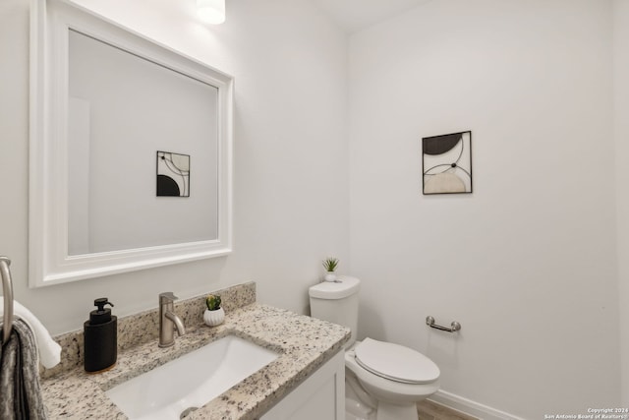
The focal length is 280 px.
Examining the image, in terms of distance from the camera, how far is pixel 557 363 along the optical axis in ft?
4.58

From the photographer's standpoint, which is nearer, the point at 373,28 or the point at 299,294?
the point at 299,294

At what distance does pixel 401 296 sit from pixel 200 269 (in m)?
1.35

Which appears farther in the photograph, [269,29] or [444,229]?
[444,229]

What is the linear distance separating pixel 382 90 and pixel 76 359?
207cm

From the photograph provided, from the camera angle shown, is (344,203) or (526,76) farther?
(344,203)

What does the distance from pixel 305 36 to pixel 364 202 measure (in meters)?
1.14

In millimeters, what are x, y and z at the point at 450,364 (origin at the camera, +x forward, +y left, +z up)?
(1686, -833, -944)

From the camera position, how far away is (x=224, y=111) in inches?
45.9

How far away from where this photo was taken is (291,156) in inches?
61.2

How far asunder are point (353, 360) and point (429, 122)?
149cm

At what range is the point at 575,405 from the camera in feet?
4.46

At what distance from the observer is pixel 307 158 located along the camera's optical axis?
167 cm

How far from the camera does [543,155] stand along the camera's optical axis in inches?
56.1

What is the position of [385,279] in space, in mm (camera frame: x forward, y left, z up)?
(1934, -500, -490)

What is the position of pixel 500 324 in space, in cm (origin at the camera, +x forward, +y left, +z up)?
(154, -104, -64)

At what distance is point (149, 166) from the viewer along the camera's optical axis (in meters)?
0.96

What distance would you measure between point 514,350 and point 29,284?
206 centimetres

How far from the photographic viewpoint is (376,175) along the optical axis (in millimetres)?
1976

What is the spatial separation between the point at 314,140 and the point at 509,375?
5.70ft

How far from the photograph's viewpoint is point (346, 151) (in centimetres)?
208

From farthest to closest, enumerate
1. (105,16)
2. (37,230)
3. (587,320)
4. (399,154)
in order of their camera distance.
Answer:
1. (399,154)
2. (587,320)
3. (105,16)
4. (37,230)

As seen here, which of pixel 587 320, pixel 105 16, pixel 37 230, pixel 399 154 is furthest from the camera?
pixel 399 154
